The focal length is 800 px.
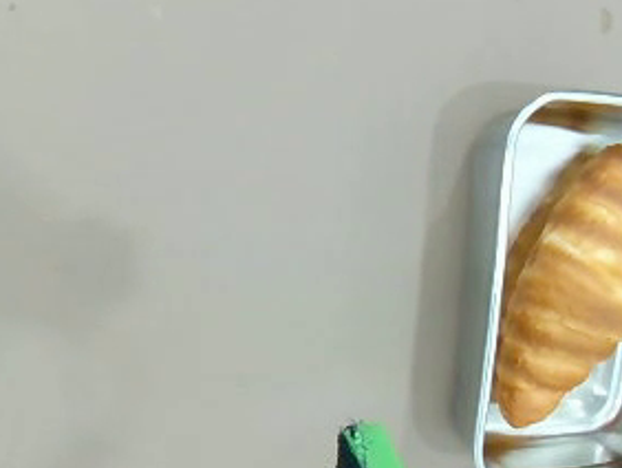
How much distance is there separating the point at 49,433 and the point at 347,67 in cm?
22.6

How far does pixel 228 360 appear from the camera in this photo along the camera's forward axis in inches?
14.88

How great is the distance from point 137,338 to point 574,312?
0.682 feet

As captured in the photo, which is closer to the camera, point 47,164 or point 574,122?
point 47,164

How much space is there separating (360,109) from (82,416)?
19.7 centimetres

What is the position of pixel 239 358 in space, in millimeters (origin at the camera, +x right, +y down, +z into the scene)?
(-33, 60, 379)

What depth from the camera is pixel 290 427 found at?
1.277 ft

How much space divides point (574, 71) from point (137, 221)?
23.6cm

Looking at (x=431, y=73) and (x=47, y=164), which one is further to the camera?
(x=431, y=73)

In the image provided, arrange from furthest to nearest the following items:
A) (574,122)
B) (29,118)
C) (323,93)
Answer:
(574,122) > (323,93) > (29,118)

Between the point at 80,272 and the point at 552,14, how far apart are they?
27.0 centimetres

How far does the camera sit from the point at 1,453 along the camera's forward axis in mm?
358

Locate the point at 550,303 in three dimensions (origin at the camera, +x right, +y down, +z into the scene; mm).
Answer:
(115, 33, 373)

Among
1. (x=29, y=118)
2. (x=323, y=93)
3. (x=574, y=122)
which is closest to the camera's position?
(x=29, y=118)

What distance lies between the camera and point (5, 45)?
338mm

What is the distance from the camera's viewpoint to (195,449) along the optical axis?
38.0cm

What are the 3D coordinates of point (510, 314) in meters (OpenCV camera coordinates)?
(0.100, 0.039, 0.390)

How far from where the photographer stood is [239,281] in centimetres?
37.5

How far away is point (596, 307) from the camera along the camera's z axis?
36.9 cm

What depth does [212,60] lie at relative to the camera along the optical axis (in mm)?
360

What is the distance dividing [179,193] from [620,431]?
283 mm

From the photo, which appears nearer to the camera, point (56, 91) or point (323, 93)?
point (56, 91)

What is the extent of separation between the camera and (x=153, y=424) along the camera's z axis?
1.226 feet
